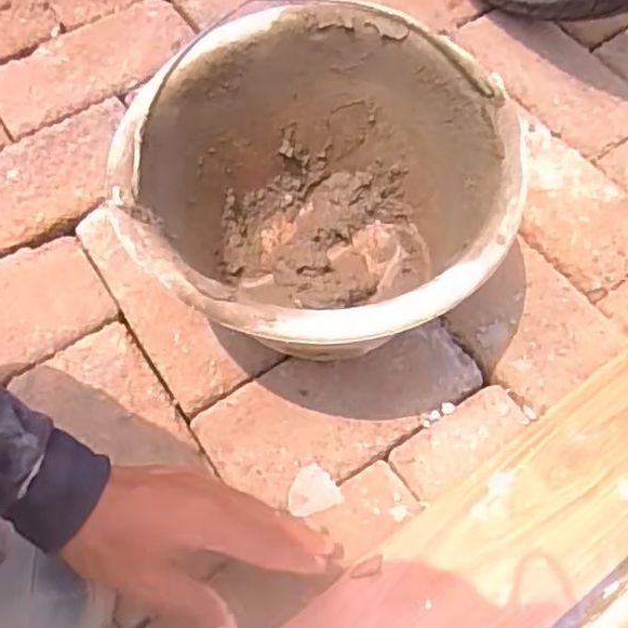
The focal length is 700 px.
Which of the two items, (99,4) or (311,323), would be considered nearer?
(311,323)

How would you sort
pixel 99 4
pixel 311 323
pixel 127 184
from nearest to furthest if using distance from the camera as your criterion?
pixel 311 323, pixel 127 184, pixel 99 4

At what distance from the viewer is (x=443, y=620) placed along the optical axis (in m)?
0.444

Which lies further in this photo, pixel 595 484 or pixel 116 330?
pixel 116 330

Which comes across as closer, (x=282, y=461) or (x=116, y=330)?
(x=282, y=461)

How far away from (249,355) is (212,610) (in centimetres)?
21.4

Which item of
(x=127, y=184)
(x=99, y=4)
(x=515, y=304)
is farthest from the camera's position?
(x=99, y=4)

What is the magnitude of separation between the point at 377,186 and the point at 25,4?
442 millimetres

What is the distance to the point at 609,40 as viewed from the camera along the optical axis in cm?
69.9

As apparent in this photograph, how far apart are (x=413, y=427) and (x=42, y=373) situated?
0.288 m

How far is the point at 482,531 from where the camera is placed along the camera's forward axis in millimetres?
469

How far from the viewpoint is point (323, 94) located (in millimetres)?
538

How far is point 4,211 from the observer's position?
0.615 m

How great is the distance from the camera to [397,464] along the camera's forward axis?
51.4cm

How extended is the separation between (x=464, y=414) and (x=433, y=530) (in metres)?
0.094

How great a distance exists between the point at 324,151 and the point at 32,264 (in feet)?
0.862

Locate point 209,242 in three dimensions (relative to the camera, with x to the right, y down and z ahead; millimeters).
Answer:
(-82, -56, 550)

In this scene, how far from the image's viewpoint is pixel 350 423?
1.729ft

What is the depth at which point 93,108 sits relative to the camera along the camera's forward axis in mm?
664

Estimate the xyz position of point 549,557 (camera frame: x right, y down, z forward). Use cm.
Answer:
(15.3, 15.8, 45.8)

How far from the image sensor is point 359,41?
49.7 cm

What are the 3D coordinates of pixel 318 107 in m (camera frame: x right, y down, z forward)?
(0.003, -0.163, 0.548)

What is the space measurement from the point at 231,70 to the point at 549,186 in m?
0.298
